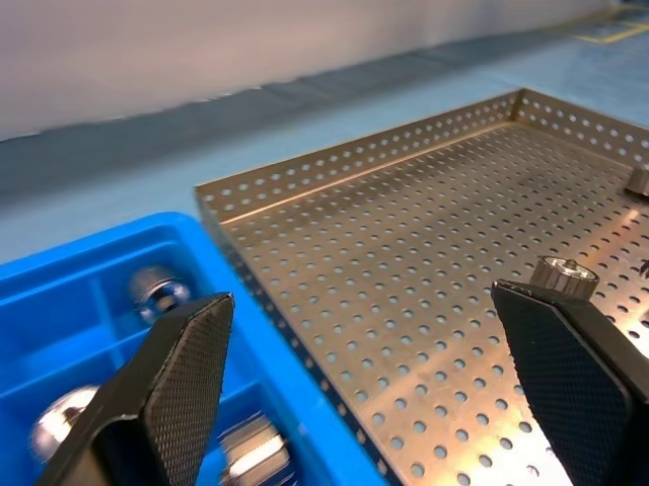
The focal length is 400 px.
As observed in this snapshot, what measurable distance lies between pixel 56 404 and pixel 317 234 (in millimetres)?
189

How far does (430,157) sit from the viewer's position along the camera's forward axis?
0.40 metres

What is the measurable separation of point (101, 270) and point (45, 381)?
65mm

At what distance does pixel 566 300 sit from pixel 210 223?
23.4 cm

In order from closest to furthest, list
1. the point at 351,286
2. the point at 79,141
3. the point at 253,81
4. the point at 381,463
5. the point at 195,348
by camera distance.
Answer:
the point at 195,348 < the point at 381,463 < the point at 351,286 < the point at 79,141 < the point at 253,81

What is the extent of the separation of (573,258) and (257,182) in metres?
0.25

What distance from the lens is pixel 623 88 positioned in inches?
22.16

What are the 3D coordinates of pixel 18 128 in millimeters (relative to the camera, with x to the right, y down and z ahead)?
(-348, -136, 448)

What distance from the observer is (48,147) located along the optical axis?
0.43 m

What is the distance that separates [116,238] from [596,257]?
0.32 m

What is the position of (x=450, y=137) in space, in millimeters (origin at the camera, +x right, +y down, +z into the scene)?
(134, -118, 426)

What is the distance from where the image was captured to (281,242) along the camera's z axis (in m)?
0.30

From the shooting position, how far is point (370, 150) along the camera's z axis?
1.224ft

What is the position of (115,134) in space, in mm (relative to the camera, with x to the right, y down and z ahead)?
(-240, -129, 452)

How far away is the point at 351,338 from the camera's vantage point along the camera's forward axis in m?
0.23

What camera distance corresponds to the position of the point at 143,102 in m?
0.51

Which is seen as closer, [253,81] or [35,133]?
[35,133]

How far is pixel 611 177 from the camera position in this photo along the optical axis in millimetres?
376

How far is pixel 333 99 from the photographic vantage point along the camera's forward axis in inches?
20.60

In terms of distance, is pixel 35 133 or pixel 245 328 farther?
pixel 35 133

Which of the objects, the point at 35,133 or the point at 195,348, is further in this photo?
the point at 35,133

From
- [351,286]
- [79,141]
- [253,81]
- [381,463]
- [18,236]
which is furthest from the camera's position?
[253,81]

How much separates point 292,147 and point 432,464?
331 mm
